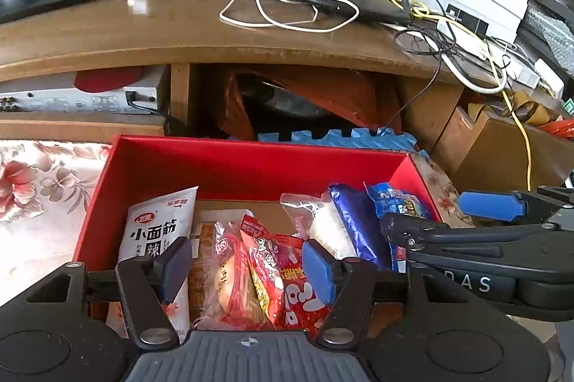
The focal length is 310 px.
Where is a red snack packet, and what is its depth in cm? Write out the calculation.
Location: (262, 246)
Opposite edges: (251, 274), (278, 267)
Apparent size = √((278 − 251)² + (274 − 267)²) = 28 px
Physical size ≈ 1.8 cm
Depth = focal length × physical size ÷ apparent size = 310 × 1.8 ÷ 28 = 19.9 cm
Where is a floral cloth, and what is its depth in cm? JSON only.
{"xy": [35, 187], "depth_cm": 28.0}
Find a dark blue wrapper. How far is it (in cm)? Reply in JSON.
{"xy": [353, 204], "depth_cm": 22.0}
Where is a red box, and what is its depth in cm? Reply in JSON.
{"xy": [142, 168], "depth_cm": 27.4}
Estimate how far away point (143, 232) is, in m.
0.241
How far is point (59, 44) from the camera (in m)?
0.256
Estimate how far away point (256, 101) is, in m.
0.414
